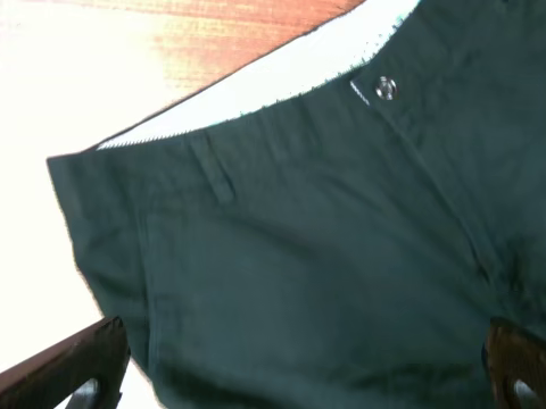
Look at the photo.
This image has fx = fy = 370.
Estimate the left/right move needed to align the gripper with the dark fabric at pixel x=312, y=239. 3 mm to the right
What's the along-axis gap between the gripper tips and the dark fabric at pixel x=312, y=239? 147 mm
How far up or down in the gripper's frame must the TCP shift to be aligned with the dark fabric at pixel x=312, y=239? 60 mm down
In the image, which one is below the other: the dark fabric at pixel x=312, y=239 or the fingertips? the fingertips
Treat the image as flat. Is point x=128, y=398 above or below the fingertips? below
